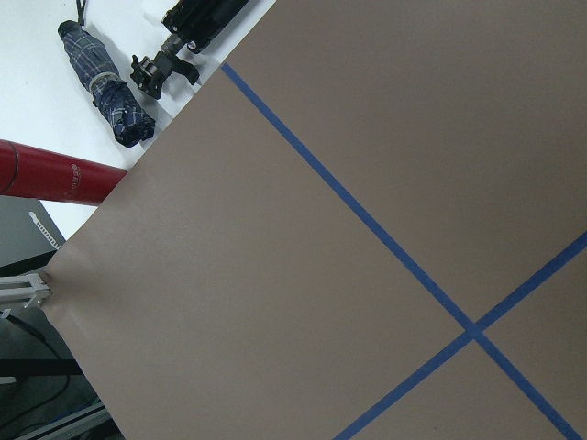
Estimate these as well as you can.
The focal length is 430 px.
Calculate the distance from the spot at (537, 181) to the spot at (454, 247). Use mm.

I get 94 mm.

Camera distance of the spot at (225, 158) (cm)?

Maybe 49.6 cm.

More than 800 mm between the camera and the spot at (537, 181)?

nope

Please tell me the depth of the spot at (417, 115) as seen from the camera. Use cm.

That's 42.7 cm.

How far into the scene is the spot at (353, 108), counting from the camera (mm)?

The depth is 450 mm.

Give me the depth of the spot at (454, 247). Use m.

Roughly 0.409 m.

